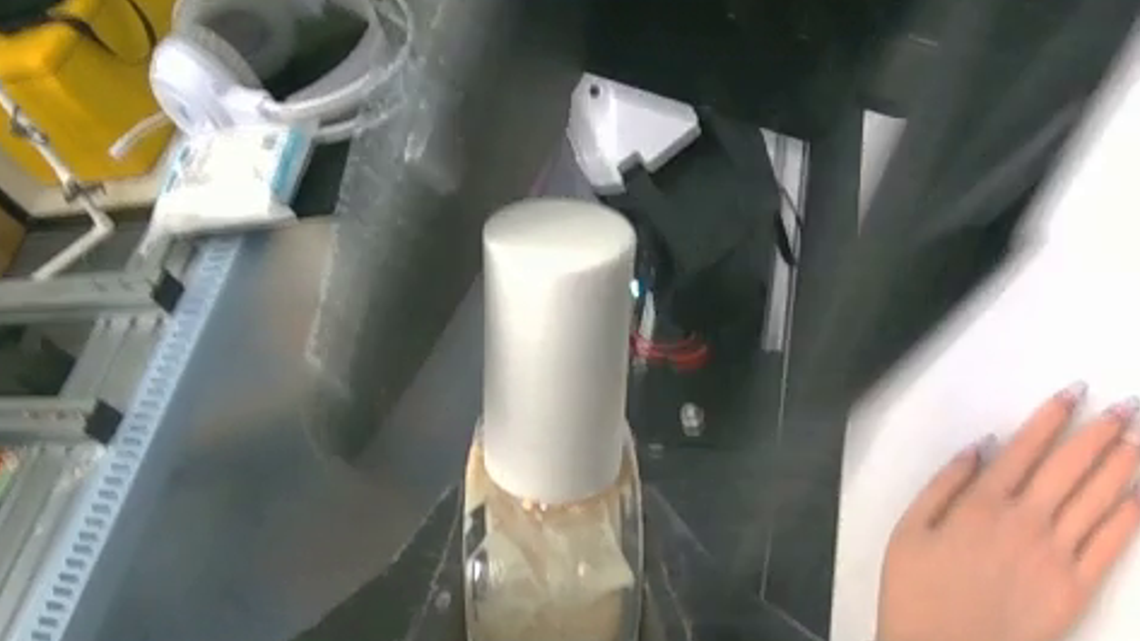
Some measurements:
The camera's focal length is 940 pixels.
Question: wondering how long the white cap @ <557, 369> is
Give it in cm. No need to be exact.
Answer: Approx. 3 cm.

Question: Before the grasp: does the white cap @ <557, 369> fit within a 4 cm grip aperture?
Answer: Yep.

